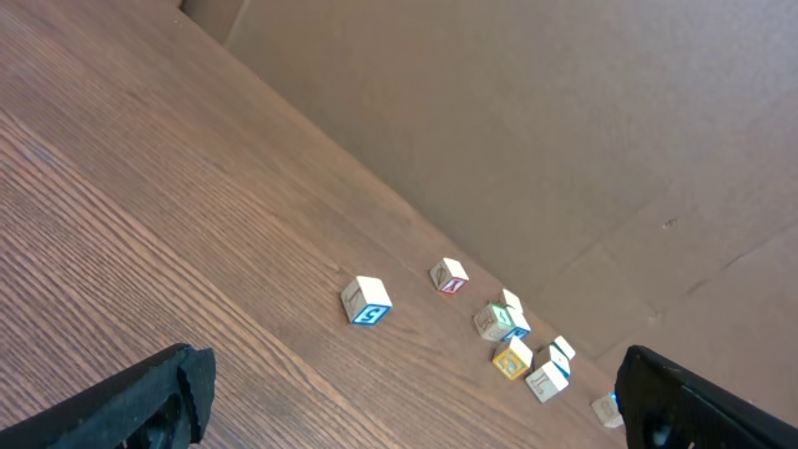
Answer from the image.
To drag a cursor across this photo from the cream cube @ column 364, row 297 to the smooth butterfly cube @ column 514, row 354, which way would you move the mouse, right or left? right
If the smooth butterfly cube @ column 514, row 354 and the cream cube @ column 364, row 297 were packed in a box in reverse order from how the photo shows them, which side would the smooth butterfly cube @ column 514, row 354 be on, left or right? left
